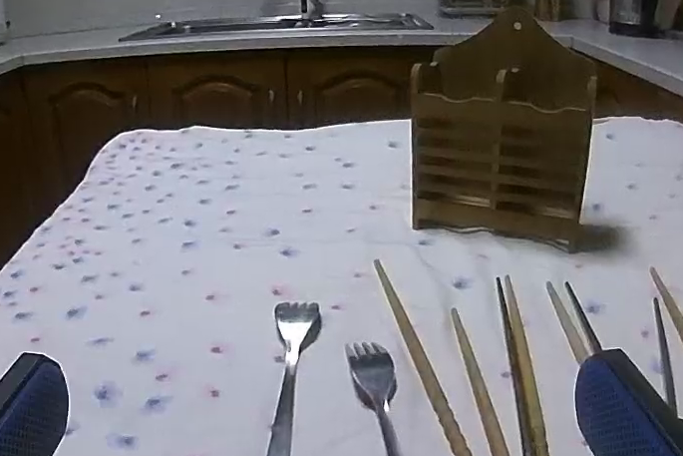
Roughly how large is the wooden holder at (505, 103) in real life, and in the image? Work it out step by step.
True span: about 19.3 cm
Opposite edges: (488, 230), (512, 8)
Span in pixels = sqrt((512 - 488)^2 + (230 - 8)^2) = 223 px
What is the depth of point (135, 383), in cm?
33.1
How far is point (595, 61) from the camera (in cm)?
130.1
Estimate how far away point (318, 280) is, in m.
0.45
